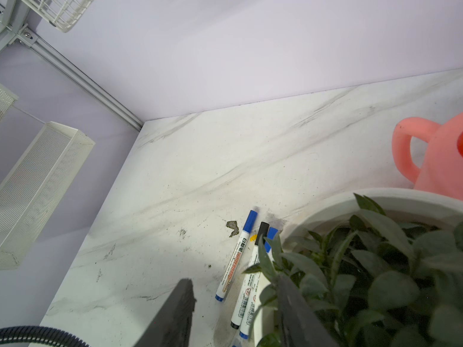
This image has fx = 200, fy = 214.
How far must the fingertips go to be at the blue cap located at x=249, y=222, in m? 0.238
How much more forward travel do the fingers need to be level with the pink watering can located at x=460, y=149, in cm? 7.5
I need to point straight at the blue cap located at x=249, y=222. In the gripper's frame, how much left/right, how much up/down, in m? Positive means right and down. 0.033, 0.128
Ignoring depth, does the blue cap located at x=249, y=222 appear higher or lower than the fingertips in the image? higher
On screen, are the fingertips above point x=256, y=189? no
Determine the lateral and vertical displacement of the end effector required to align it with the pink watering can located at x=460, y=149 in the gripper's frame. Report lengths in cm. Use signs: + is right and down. 17.0, -3.6
